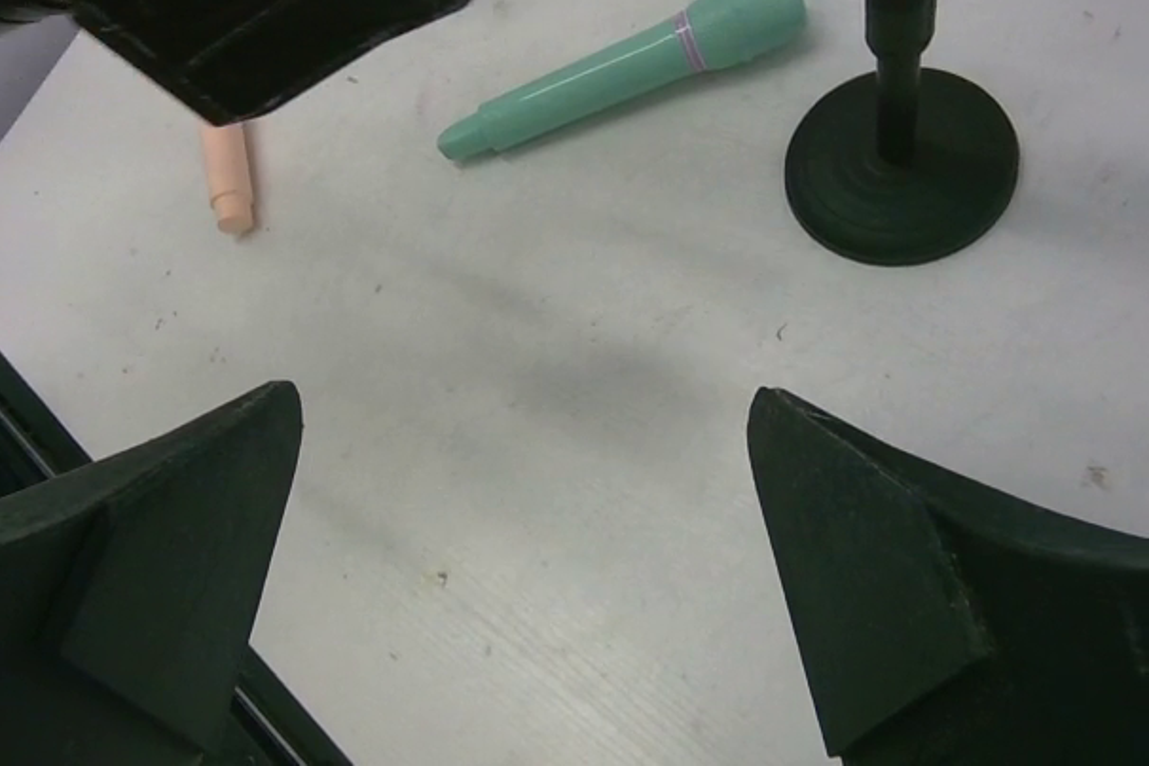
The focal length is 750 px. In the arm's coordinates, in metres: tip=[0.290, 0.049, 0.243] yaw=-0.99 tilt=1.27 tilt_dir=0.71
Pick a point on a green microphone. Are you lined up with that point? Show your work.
Green microphone: at (628, 57)
Spot straight below the gripper: (721, 521)
Offset right in the picture ≈ -0.025 m
Offset up in the picture ≈ 0.261 m
Picture right, in the arm's axes = (cos(yaw), sin(yaw)) = (cos(-0.99), sin(-0.99)) = (0.549, -0.836)
Picture up, in the arm's axes = (-sin(yaw), cos(yaw)) = (0.836, 0.549)
Move = offset right × picture right + offset up × picture up = -0.025 × (0.549, -0.836) + 0.261 × (0.836, 0.549) = (0.204, 0.164) m
New position = tip + move = (0.290, 0.049) + (0.204, 0.164) = (0.494, 0.213) m
Distance to move = √(0.204² + 0.164²) = 0.262 m
Lined up (within 0.02 m)? 0.262 ≥ 0.02, so no
